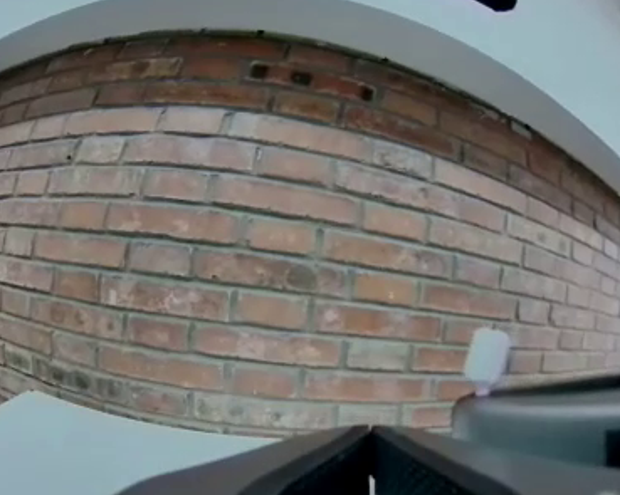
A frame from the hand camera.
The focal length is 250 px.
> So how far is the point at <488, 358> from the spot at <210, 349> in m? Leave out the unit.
0.382
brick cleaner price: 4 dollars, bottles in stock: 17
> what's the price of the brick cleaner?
the brick cleaner costs 4 dollars.
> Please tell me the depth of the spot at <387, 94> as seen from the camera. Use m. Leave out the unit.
0.430
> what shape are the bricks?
the bricks are rectangular.
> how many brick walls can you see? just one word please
one
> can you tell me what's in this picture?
it's a wide-angle view of a reddish brick wall with white surfaces above and below it, plus a grey object with a small white piece at the lower right and dark gripper parts at the bottom.
